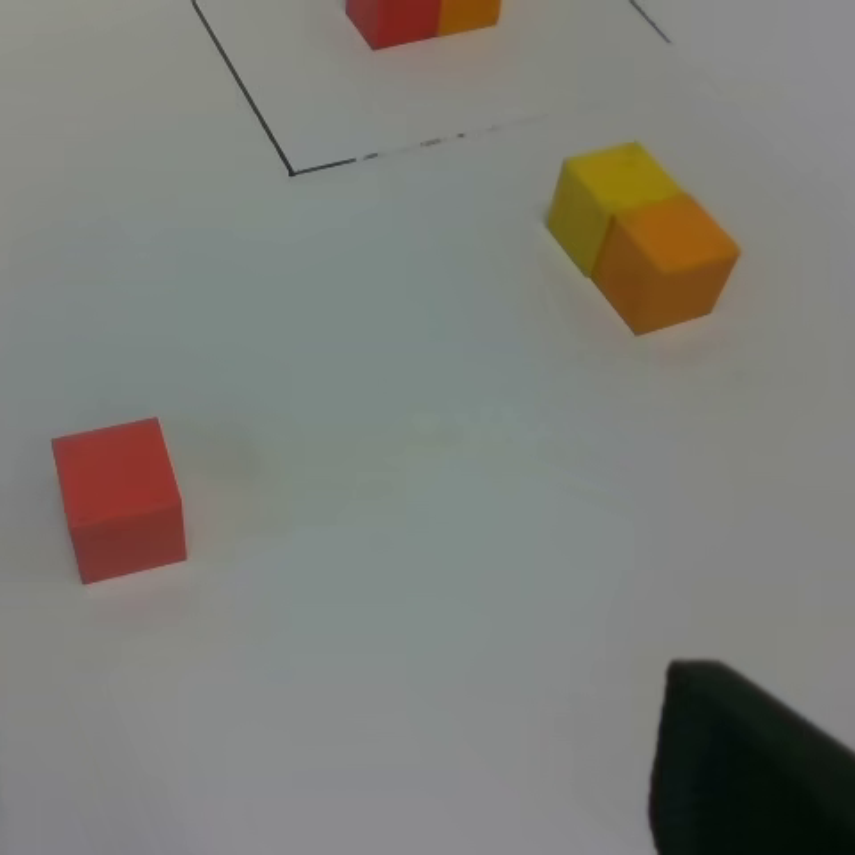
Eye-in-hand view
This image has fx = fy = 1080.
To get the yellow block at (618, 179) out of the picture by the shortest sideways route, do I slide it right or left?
right
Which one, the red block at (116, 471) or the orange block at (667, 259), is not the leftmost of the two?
the orange block
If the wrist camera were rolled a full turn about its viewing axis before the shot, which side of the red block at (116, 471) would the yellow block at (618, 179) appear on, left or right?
right
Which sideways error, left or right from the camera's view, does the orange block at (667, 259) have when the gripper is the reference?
right
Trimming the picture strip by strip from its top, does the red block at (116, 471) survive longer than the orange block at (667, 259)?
yes
